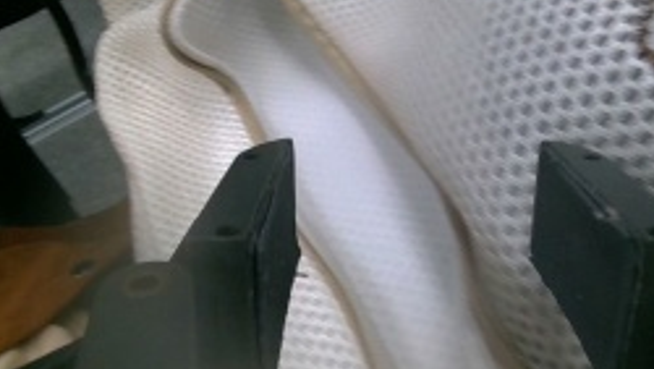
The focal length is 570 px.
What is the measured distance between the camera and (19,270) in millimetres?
380

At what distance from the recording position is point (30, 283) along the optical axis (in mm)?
365

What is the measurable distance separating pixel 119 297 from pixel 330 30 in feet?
0.505

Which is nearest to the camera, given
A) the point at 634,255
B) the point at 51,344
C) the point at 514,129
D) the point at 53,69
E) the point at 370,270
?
the point at 634,255

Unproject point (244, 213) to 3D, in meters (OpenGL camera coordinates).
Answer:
(-0.012, -0.004, -0.083)

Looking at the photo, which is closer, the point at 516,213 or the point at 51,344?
the point at 516,213

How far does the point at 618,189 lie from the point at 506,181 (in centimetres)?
5.9

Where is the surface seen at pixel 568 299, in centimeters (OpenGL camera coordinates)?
(3.8, -1.8, -8.8)

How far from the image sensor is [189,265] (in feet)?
0.250

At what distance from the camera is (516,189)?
5.20 inches

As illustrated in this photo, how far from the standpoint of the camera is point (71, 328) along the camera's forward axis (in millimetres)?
343

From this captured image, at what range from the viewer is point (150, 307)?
2.66 inches

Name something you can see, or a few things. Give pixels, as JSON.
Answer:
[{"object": "tan zip", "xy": [461, 234]}]

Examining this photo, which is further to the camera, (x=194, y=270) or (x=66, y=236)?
(x=66, y=236)

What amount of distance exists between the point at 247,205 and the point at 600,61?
0.085 m

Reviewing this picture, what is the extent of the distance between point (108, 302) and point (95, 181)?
126.9 cm

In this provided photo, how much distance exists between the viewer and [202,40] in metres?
0.232

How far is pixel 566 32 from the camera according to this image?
0.454ft
